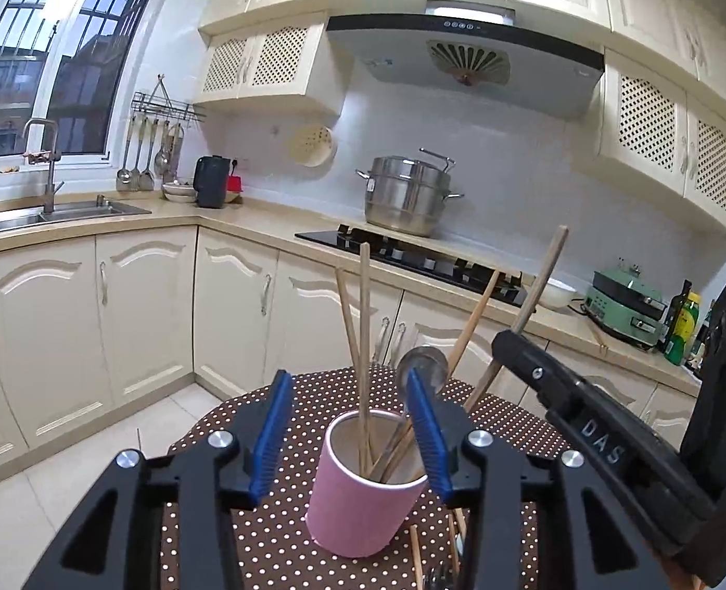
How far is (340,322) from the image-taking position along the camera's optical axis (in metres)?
0.921

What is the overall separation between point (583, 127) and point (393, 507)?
4.429 ft

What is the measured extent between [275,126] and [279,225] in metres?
0.753

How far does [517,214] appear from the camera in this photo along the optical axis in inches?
46.13

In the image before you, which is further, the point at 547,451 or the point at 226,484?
the point at 547,451

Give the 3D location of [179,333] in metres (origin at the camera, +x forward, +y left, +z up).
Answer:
(1.152, 0.747, -0.156)

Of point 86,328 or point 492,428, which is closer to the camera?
point 492,428

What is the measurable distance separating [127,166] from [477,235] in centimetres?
163.6

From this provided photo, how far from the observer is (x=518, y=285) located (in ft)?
3.273

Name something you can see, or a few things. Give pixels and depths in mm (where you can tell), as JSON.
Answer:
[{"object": "sink", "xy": [33, 217]}, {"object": "pink cup", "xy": [364, 496], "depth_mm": 172}, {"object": "steel steamer pot", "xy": [408, 199], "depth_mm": 995}, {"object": "metal spoon", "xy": [423, 363]}, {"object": "gas hob", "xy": [413, 256], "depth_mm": 946}, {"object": "green appliance", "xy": [626, 308]}]

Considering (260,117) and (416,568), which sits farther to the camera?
(260,117)

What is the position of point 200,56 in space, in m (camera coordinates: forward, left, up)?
(1.207, 0.859, 1.298)

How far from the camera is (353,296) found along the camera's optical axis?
0.892m

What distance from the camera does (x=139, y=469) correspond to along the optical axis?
0.188 ft

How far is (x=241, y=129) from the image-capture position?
1.588 metres

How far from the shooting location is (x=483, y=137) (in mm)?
1156

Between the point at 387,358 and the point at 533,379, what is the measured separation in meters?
0.766

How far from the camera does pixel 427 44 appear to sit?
33.05 inches
